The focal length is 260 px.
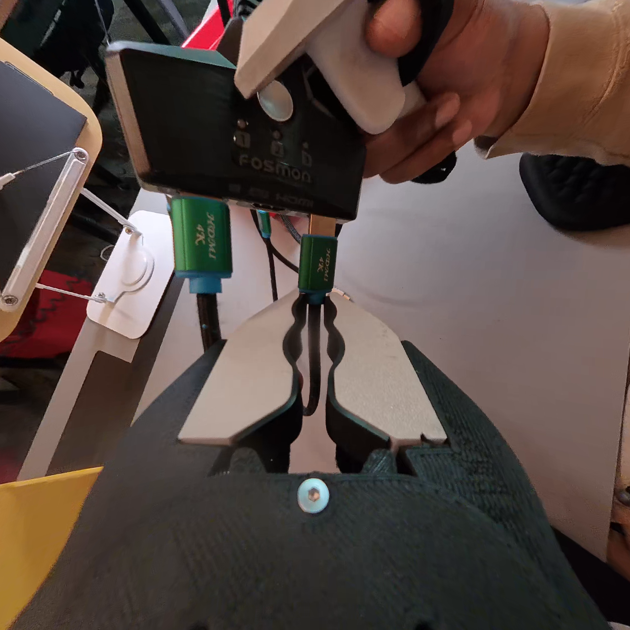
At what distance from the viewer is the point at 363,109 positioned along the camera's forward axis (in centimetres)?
10.7

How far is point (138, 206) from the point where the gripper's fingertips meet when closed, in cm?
55.5

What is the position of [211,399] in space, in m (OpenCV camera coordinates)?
(-0.029, 0.023, 0.073)

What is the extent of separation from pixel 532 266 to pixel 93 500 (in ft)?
1.249

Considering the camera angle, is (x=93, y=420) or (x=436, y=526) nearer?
(x=436, y=526)

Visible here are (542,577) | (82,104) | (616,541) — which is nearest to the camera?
(542,577)

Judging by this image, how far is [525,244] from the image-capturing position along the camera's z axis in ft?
0.976

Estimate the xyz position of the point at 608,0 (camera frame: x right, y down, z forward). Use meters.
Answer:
(0.174, -0.187, 0.157)

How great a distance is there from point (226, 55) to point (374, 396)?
0.417ft

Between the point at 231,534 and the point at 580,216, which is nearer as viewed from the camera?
the point at 231,534

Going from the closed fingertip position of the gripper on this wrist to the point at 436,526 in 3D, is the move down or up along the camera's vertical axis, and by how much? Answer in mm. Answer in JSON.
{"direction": "down", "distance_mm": 46}

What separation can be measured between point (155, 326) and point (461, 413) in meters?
0.479

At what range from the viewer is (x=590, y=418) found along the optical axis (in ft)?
0.812

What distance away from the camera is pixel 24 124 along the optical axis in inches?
11.79

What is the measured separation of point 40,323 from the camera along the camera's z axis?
1.281 metres

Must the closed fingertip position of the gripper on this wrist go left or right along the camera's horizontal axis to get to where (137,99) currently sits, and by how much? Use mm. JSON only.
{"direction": "left", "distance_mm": 52}

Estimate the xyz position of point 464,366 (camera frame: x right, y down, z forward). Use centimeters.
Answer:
(16.4, 5.6, 28.9)

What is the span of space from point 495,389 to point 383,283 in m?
0.167

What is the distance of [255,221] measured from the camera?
1.320 ft

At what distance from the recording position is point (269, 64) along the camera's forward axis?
3.29 inches

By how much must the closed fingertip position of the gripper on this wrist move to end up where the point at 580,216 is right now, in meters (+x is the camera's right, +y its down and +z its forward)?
(0.275, -0.093, 0.129)

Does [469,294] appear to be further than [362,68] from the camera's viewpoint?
Yes

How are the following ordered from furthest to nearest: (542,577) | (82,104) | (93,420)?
(93,420), (82,104), (542,577)

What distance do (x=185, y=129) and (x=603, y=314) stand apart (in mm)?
377

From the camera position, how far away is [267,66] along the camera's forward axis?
8.3cm

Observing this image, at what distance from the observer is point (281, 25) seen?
81mm

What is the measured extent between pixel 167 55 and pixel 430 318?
0.305 metres
